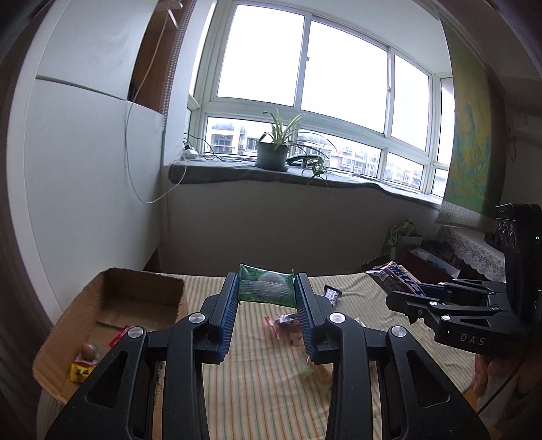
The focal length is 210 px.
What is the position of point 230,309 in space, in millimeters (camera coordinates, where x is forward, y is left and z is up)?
(97, 18, -42)

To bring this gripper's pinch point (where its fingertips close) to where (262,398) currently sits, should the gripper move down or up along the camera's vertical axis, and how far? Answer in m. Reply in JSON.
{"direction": "down", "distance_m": 0.179}

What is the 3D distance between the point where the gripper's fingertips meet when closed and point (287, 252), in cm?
78.3

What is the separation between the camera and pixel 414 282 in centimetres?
15.7

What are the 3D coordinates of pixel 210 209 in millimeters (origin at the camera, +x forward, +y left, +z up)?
(793, 221, 62)

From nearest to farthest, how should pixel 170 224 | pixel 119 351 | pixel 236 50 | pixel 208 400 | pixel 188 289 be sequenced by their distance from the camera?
pixel 119 351 < pixel 208 400 < pixel 188 289 < pixel 170 224 < pixel 236 50

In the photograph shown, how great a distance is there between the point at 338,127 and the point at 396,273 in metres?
1.638

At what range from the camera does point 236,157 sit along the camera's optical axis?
4.221 ft

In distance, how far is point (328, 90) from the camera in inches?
54.58

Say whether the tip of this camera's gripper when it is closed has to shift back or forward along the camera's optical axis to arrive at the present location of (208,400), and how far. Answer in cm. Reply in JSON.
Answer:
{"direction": "forward", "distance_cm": 4.7}

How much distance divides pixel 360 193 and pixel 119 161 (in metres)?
0.914

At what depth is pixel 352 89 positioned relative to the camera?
1402 millimetres

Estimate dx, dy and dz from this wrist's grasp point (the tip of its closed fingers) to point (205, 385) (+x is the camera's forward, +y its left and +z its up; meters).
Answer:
(0.068, 0.077, -0.167)

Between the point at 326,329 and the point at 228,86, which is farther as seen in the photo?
the point at 228,86

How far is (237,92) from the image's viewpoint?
1.302 metres

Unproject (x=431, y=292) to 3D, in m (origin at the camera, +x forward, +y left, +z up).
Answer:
(0.143, -0.154, -0.063)

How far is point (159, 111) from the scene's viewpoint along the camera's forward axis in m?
0.601

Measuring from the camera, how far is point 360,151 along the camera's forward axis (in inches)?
63.68

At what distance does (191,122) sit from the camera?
125.9cm

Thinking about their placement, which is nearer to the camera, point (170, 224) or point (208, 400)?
point (208, 400)

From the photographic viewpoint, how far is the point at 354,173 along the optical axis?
5.489ft

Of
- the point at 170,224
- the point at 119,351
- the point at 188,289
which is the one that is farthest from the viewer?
the point at 170,224

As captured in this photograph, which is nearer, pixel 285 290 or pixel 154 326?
pixel 285 290

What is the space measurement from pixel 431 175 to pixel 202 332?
2.543m

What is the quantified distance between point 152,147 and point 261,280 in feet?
2.211

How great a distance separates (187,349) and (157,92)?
82.7 cm

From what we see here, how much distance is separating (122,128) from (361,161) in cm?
177.3
